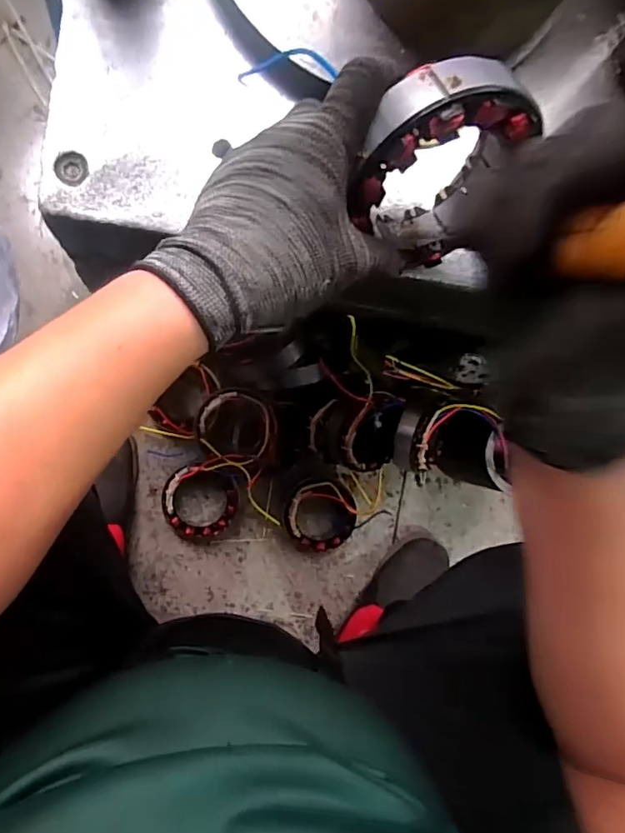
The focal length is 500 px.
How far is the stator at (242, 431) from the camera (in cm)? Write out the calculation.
Edges: (196, 429), (278, 429)
Real span: about 11.8 cm
Span in the image = 278 - 196 = 82 px
Depth = focal length * real span / span in the image = 500 * 11.8 / 82 = 72.0 cm
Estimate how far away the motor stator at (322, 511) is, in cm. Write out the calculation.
Edges: (321, 478), (321, 554)
Real span: about 11.7 cm
Span in the image = 554 - 478 = 76 px
Depth = focal length * real span / span in the image = 500 * 11.7 / 76 = 77.0 cm
